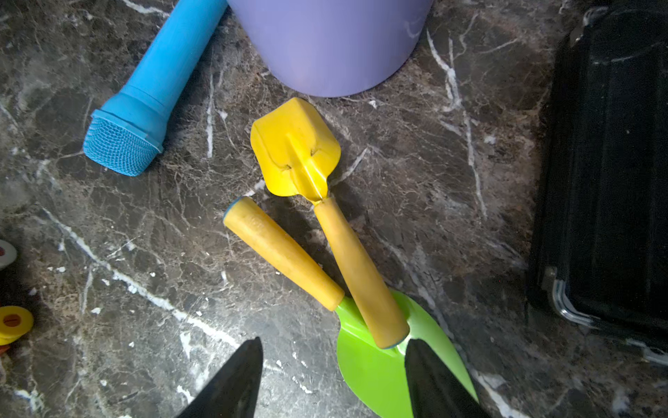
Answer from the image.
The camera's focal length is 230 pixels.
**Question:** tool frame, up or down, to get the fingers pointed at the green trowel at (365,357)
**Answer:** Down.

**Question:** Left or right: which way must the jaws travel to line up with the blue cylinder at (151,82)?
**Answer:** Left.

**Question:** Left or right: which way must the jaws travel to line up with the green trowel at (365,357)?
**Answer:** Right.

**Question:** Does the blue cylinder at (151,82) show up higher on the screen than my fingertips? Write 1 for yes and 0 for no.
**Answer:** 1.

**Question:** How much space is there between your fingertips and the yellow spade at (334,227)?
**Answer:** 81 millimetres.

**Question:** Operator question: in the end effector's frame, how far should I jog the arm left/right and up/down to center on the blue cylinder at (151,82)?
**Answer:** Left 154 millimetres, up 93 millimetres.

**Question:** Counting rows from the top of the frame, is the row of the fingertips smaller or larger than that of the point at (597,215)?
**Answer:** Larger.

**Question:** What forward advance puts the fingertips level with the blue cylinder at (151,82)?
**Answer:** 160 millimetres.

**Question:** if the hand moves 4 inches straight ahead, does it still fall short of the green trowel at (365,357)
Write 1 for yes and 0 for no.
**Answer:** 0

